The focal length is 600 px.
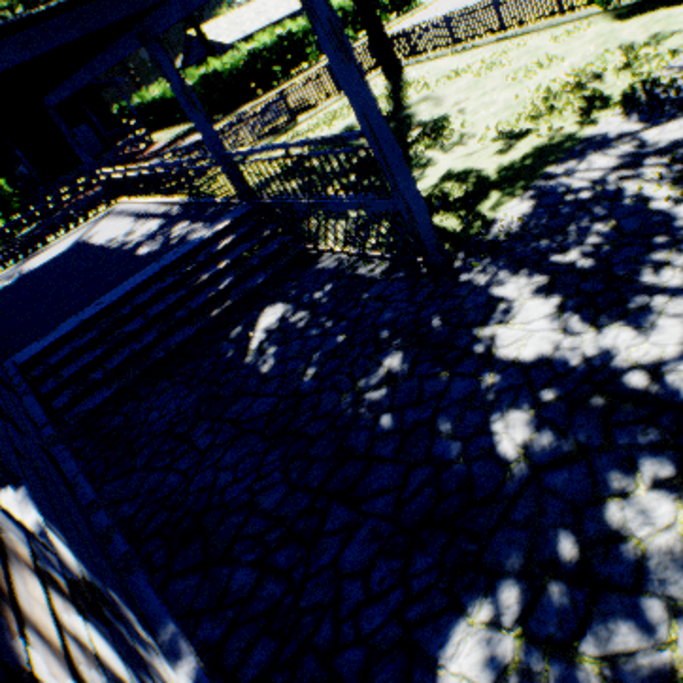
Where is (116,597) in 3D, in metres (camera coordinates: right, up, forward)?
(-1.25, -1.45, 3.80)

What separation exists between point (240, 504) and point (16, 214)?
33.8 m

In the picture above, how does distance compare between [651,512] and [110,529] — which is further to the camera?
[110,529]

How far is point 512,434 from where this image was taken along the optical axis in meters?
5.13

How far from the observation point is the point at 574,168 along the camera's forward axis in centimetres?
871

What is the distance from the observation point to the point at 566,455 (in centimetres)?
465

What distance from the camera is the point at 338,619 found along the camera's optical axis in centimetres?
463

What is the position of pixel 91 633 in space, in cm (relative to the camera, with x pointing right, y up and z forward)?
(-103, -122, 284)

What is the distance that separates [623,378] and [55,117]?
62.1 ft

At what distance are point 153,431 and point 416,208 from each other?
4.55 meters

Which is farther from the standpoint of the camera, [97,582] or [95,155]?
[95,155]

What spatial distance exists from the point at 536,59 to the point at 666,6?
3.37m

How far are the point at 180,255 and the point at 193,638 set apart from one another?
7001 mm

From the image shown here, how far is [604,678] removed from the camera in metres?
3.34

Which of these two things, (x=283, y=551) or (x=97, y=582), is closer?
(x=97, y=582)

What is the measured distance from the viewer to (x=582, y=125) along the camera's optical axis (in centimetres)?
997

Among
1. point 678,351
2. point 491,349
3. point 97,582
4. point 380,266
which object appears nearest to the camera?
point 97,582

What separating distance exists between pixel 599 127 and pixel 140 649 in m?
9.71

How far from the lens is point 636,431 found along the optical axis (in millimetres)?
4471

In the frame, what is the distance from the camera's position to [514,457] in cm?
493

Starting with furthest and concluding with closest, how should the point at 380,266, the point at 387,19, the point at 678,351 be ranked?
the point at 387,19
the point at 380,266
the point at 678,351

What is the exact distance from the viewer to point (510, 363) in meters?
5.89

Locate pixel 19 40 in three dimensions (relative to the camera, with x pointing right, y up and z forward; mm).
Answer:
(-2602, 2505, 5289)
